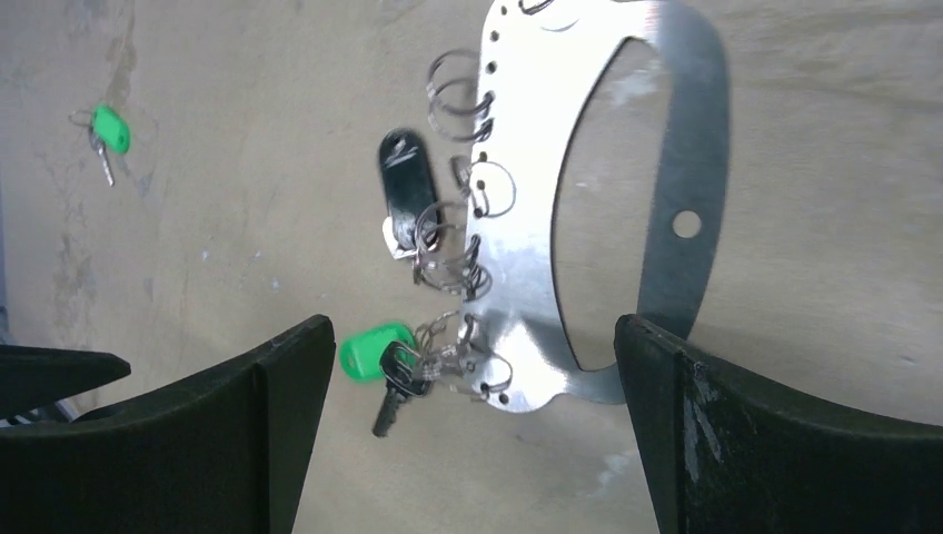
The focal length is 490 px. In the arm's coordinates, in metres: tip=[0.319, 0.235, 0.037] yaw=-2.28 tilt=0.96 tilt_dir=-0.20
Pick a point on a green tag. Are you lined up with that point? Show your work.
Green tag: at (109, 127)
Spot straight below the gripper: (521, 311)
Offset right in the image ≈ -0.323 m
Offset up in the image ≈ 0.100 m
Image right, in the arm's axes = (cos(yaw), sin(yaw)) = (cos(-2.28), sin(-2.28)) = (-0.651, -0.759)
Image up, in the arm's axes = (-sin(yaw), cos(yaw)) = (0.759, -0.651)
Move = offset right · image right + offset up · image up = -0.323 · (-0.651, -0.759) + 0.100 · (0.759, -0.651) = (0.286, 0.180) m
Target = tip + move = (0.319, 0.235) + (0.286, 0.180) = (0.605, 0.415) m
Distance to move = √(0.286² + 0.180²) = 0.338 m
Lined up (within 0.02 m)? 0.338 ≥ 0.02, so no
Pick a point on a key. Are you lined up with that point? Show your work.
Key: at (404, 388)
Spot straight below the gripper: (521, 311)
Offset right in the image ≈ -0.055 m
Offset up in the image ≈ -0.038 m
Image right, in the arm's axes = (cos(yaw), sin(yaw)) = (cos(-2.28), sin(-2.28)) = (-0.651, -0.759)
Image up, in the arm's axes = (-sin(yaw), cos(yaw)) = (0.759, -0.651)
Move = offset right · image right + offset up · image up = -0.055 · (-0.651, -0.759) + (-0.038) · (0.759, -0.651) = (0.007, 0.066) m
Target = tip + move = (0.319, 0.235) + (0.007, 0.066) = (0.326, 0.301) m
Distance to move = √(0.007² + 0.066²) = 0.066 m
Lined up (within 0.02 m)? 0.066 ≥ 0.02, so no
